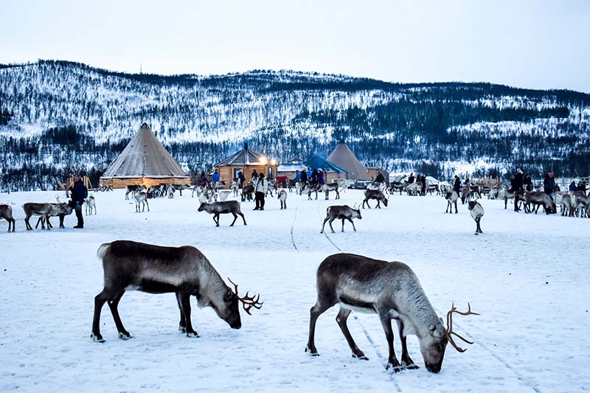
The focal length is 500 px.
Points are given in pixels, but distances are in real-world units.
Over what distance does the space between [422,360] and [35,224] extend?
18154 mm

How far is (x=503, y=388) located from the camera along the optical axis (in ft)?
14.0

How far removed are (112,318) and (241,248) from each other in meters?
6.47

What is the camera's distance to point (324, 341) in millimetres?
5535

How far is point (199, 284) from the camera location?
5.67 metres

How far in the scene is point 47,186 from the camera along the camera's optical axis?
74438 millimetres

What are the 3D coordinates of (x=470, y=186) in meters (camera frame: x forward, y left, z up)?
(38.34, -13.53, 0.74)

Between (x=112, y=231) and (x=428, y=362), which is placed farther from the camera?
(x=112, y=231)

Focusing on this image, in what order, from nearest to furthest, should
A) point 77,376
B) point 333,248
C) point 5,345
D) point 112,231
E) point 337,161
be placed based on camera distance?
point 77,376, point 5,345, point 333,248, point 112,231, point 337,161

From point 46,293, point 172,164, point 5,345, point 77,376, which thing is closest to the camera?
point 77,376

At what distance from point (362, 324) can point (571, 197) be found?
64.0 ft

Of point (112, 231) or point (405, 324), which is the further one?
point (112, 231)

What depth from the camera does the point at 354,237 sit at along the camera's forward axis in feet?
48.3

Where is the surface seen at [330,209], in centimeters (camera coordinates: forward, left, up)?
(1631, -115, -41)

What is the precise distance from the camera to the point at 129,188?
121ft

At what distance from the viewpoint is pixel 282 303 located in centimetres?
731

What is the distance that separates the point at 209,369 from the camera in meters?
4.68

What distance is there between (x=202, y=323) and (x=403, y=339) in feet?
9.13

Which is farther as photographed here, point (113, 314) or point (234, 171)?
point (234, 171)

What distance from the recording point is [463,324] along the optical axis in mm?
6188

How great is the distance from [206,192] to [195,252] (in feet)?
80.3

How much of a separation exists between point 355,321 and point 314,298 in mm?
1289

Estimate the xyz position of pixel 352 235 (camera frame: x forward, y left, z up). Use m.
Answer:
(15.31, -1.76, -1.20)
